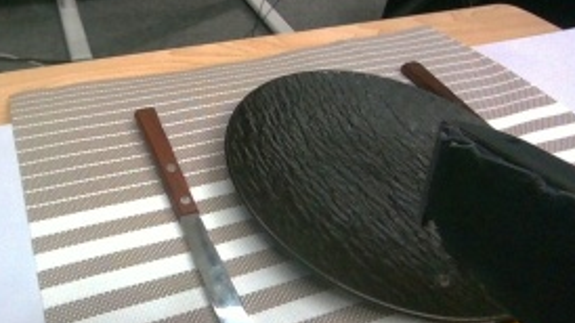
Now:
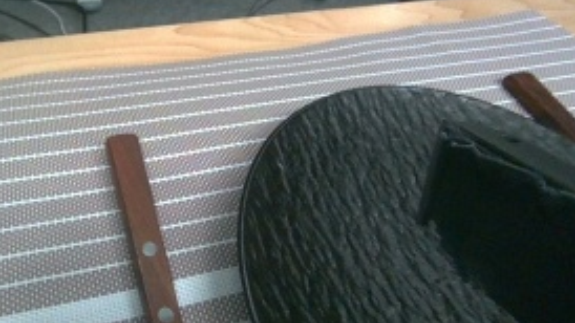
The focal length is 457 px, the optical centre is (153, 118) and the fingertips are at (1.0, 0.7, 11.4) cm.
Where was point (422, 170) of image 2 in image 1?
[343, 120]
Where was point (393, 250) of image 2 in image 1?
[325, 164]
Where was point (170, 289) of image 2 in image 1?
[187, 187]
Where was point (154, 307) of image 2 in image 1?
[177, 196]
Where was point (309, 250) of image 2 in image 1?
[271, 163]
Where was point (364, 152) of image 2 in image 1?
[304, 110]
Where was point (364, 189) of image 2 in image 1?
[305, 131]
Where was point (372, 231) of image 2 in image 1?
[311, 154]
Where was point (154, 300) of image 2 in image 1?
[176, 193]
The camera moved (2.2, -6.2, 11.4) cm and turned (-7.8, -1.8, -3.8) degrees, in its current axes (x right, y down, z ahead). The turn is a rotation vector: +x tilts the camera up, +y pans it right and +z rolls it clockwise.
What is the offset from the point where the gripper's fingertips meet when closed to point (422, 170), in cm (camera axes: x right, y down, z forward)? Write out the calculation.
In image 1: (343, 120)
Lens distortion: small
With the camera's turn undone = (343, 120) rotated by (7.8, 1.8, 3.8) degrees = (363, 70)
Disparity in y = 70 - 170 = -100 px
Pixels from centre = 70 - 118 = -48 px
Depth = (focal length * move down - pixels from centre * move ahead) / disparity = (457 * (-6.2) - (-48) * 11.4) / (-100) = (-2833.4 - (-547.2)) / (-100) = -2286.2 / (-100) = 22.9 cm
Right of the camera: about 13.7 cm
Down from the camera: about 2.7 cm
From the fingertips = (right, down, depth) - fingertips = (13.7, 2.7, 22.9) - (1.0, 0.7, 11.4) = (12.7, 2.0, 11.5) cm
If I closed now, would that point be between the fingertips? no
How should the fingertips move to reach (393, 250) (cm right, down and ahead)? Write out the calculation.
In image 1: (325, 164)
Lens distortion: small
With the camera's turn undone = (325, 164) rotated by (7.8, 1.8, 3.8) degrees = (339, 114)
Disparity in y = 114 - 250 = -136 px
Pixels from centre = 114 - 118 = -4 px
Depth = (focal length * move down - pixels from centre * move ahead) / disparity = (457 * (-6.2) - (-4) * 11.4) / (-136) = (-2833.4 - (-45.6)) / (-136) = -2787.8 / (-136) = 20.5 cm
Right of the camera = (x - centre x) * depth / focal length = (393 - 153) * 20.5 / 457 = 10.8 cm
Down from the camera = (y - centre y) * depth / focal length = (250 - 118) * 20.5 / 457 = 5.9 cm
From the fingertips = (right, down, depth) - fingertips = (10.8, 5.9, 20.5) - (1.0, 0.7, 11.4) = (9.8, 5.2, 9.1) cm
If I closed now, would that point be between the fingertips? no
